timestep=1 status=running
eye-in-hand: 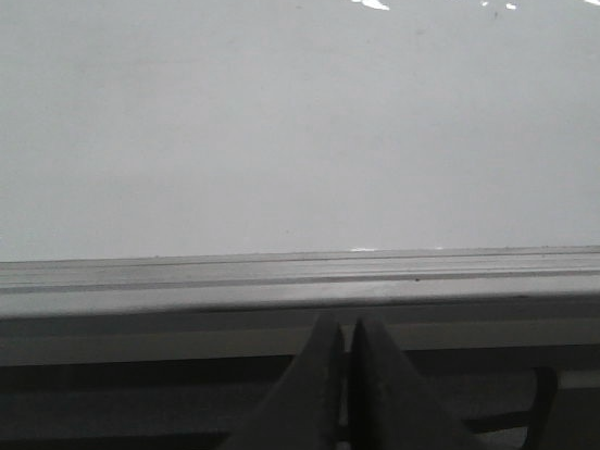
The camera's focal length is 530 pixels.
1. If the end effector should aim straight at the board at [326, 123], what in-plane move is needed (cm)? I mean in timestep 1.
0.6 to the left / 2.9 up
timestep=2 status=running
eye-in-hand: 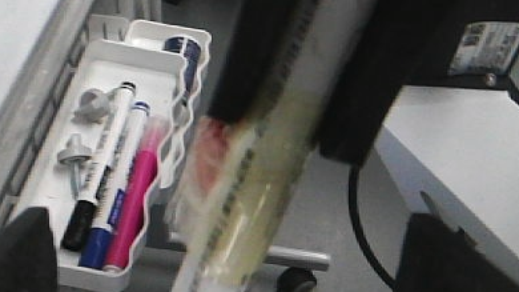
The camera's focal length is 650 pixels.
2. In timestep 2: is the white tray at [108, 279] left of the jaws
yes
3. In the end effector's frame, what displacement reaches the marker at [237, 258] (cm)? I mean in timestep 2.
0.2 to the right / 1.5 down / 2.0 forward
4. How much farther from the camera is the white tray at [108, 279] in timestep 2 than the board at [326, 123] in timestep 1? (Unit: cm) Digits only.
21.4
